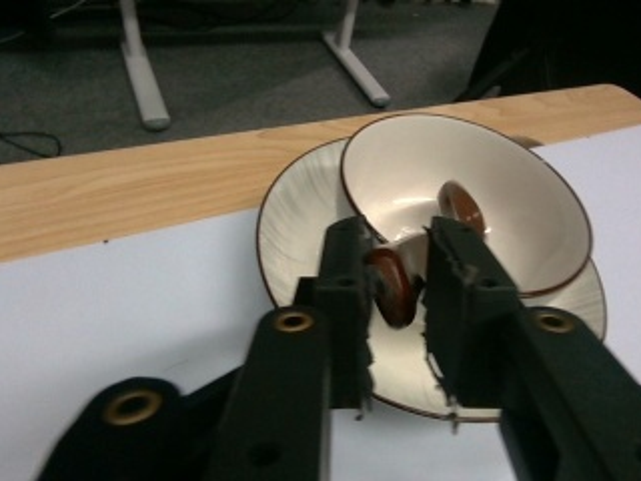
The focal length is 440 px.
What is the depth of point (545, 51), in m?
1.317
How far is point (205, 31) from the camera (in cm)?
164.8
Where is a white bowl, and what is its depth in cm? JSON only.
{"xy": [417, 151], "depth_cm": 22.7}
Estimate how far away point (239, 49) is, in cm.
161.0
